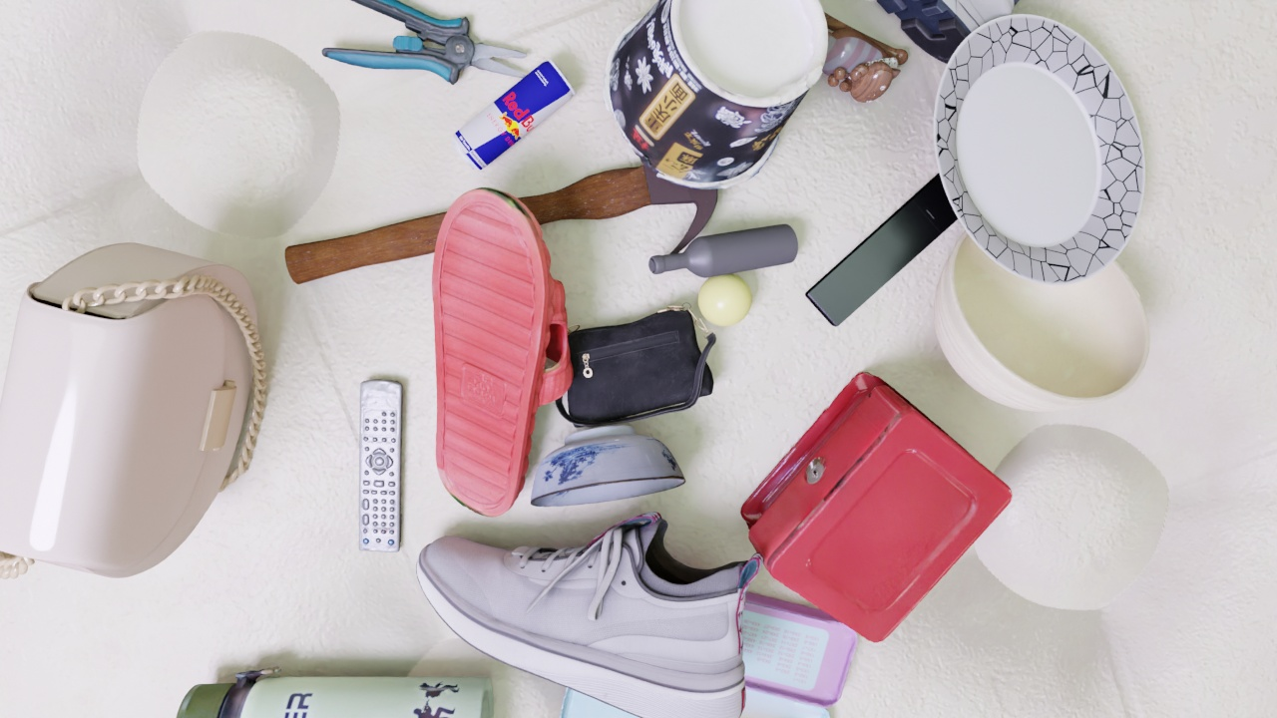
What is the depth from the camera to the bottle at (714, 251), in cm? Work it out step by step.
Edges: (649, 266), (797, 242)
Actual span across the line of sight ≈ 10.9 cm
Span in pixels = √((797 - 649)² + (266 - 242)²) = 150 px
Focal length ≈ 920 px
Distance from the camera = focal length × actual span / span in pixels = 920 × 10.9 / 150 = 66.9 cm
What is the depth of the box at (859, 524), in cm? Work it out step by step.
Edges: (939, 426), (794, 592)
Actual span across the line of sight ≈ 16.1 cm
Span in pixels = √((939 - 794)² + (592 - 426)²) = 220 px
Distance from the camera = focal length × actual span / span in pixels = 920 × 16.1 / 220 = 67.3 cm
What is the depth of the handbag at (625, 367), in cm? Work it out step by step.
Edges: (555, 403), (711, 368)
Actual span across the line of sight ≈ 11.9 cm
Span in pixels = √((711 - 555)² + (403 - 368)²) = 160 px
Distance from the camera = focal length × actual span / span in pixels = 920 × 11.9 / 160 = 68.4 cm
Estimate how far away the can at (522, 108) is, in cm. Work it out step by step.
Edges: (464, 153), (562, 74)
Actual span across the line of sight ≈ 9.2 cm
Span in pixels = √((562 - 464)² + (153 - 74)²) = 126 px
Distance from the camera = focal length × actual span / span in pixels = 920 × 9.2 / 126 = 67.2 cm
